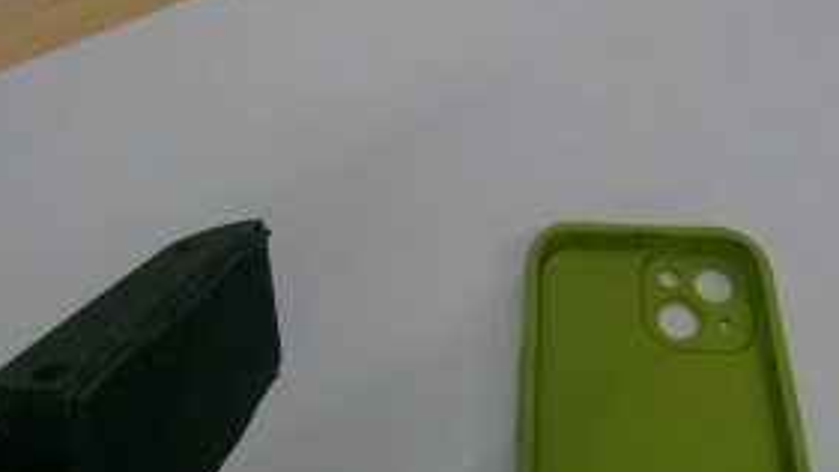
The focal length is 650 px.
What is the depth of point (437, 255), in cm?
21.4
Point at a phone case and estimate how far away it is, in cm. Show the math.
Position in the image: (661, 434)
Opposite edges: (521, 392), (792, 392)
Size in the image = 792 - 521 = 271 px
Real size ≈ 7.6 cm
Distance from the camera = focal length * real size / size in the image = 650 * 7.6 / 271 = 18.2 cm
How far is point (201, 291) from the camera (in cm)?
6.5
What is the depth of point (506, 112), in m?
0.253
